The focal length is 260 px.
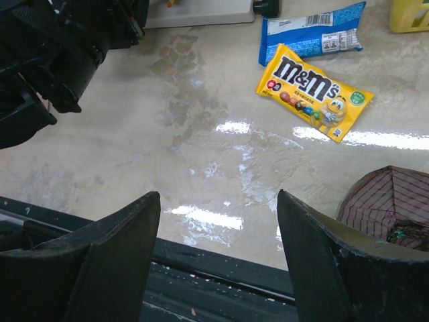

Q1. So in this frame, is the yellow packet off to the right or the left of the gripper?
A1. Right

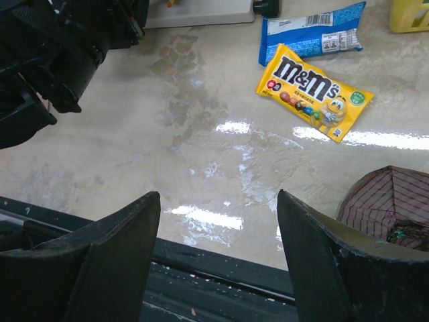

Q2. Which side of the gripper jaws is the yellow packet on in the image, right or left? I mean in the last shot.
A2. Right

